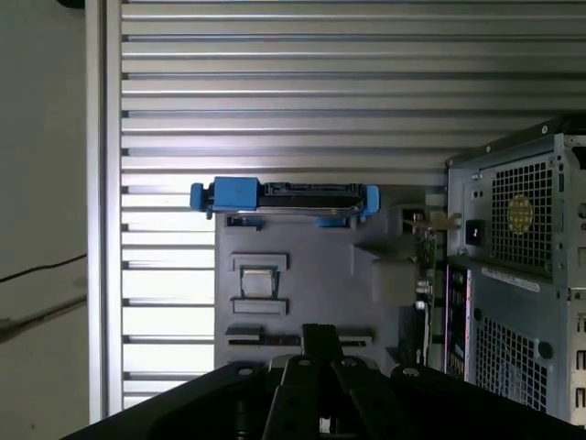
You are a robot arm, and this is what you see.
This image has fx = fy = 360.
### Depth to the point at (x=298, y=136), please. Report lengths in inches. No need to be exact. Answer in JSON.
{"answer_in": 15}

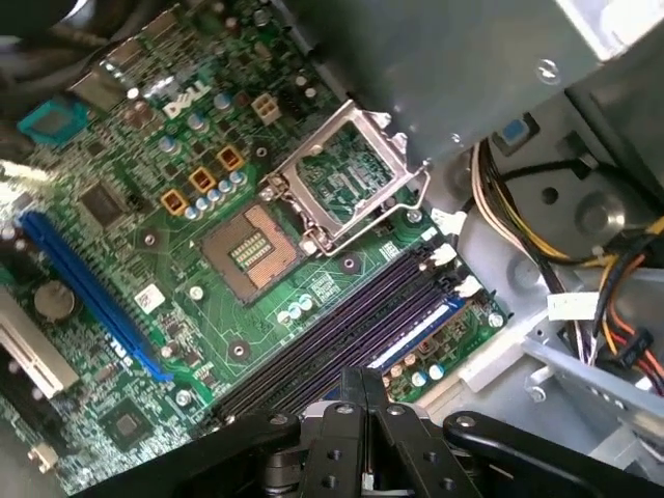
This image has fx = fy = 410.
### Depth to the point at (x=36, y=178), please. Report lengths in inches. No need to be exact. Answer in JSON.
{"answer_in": 8}

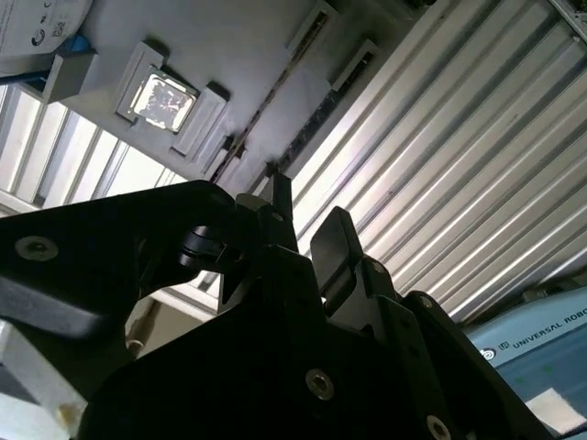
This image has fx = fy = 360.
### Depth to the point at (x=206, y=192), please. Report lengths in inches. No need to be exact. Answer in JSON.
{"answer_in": 4}

